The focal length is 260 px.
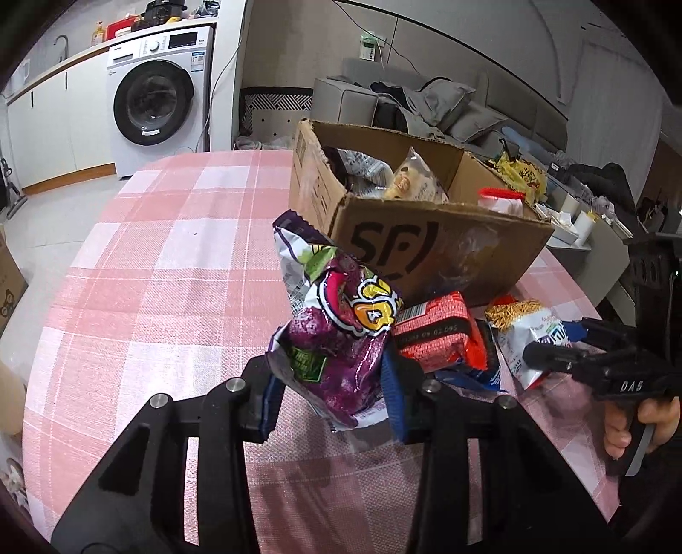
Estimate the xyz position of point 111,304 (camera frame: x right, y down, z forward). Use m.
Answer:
(-0.222, 0.039, 0.189)

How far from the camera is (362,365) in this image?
108 millimetres

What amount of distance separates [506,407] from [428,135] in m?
1.70

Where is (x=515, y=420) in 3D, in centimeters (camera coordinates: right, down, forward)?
(5.4, 4.7, 5.4)

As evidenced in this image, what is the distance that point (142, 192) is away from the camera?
33.7 cm

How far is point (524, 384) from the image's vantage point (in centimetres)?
16.8

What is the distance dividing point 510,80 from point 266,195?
3.50 meters

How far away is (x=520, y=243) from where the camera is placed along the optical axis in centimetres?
20.1

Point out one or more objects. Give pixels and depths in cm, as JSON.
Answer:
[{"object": "purple snack bag", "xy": [341, 324], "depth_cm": 10.6}, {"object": "cardboard box", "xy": [426, 239], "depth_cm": 17.3}, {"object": "pink checked table", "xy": [171, 263], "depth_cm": 24.5}, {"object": "washing machine", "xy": [153, 102], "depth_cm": 117.6}]

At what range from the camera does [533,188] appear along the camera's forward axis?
3.102 feet

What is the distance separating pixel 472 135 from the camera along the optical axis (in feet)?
5.99

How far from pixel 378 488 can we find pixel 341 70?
2.54 metres

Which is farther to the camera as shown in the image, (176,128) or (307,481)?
(176,128)

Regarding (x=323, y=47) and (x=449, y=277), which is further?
(x=323, y=47)

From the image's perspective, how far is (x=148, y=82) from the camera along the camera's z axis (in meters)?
1.04

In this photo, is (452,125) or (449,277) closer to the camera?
(449,277)

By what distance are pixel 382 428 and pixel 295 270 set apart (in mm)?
136

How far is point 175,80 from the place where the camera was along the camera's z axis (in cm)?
104.3
